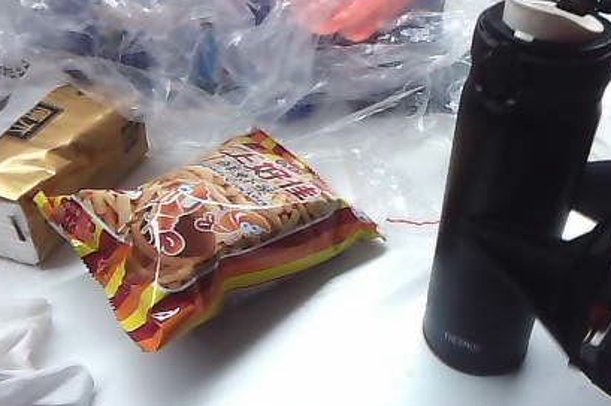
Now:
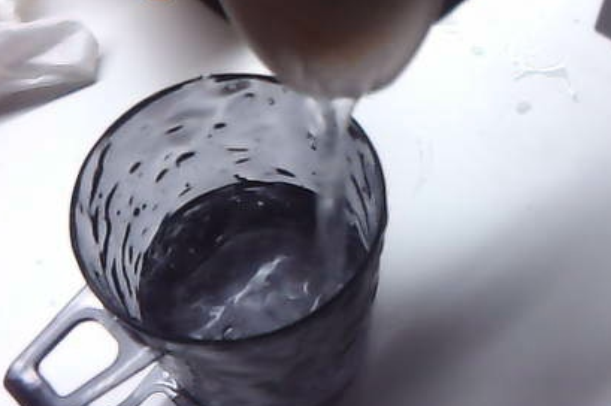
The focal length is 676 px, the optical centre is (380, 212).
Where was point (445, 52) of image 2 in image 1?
[383, 375]
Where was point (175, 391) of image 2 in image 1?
out of view
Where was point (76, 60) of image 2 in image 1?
[75, 399]
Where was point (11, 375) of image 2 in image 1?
out of view
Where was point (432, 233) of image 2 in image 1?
out of view
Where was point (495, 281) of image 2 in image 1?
out of view
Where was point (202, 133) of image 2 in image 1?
out of view
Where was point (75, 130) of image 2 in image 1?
out of view
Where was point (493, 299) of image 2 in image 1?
out of view
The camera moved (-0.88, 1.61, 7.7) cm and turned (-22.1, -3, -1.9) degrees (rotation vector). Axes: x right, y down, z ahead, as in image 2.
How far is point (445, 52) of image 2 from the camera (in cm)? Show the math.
In image 1: (383, 375)
Lens distortion: small
Corrected for the turn = (383, 375) rotated by (22.1, 3, 1.9) degrees = (418, 111)
Parallax in y = 111 − 52 = 59 px
Pixels from centre = 111 − 212 = -101 px
Depth = (focal length × move down − pixels from centre × move ahead) ÷ parallax = (676 × 1.61 − (-101) × 7.7) ÷ 59 = (1088.36 − (-777.7)) ÷ 59 = 1866.06 ÷ 59 = 31.6 cm
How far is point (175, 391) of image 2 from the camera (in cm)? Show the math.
In image 1: out of view, so can't triangulate
Depth ≈ 22.7 cm
